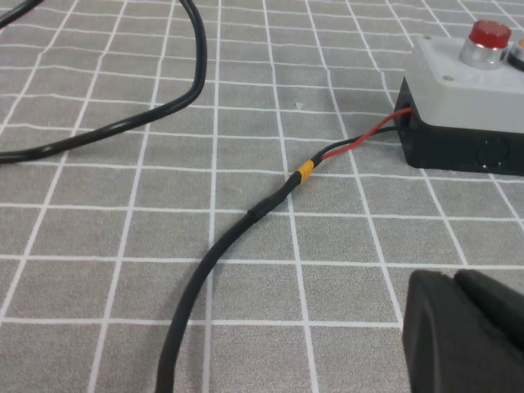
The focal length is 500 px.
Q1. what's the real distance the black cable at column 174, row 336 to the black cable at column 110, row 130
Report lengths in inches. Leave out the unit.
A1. 5.6

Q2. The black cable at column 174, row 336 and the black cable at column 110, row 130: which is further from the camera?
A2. black cable at column 110, row 130

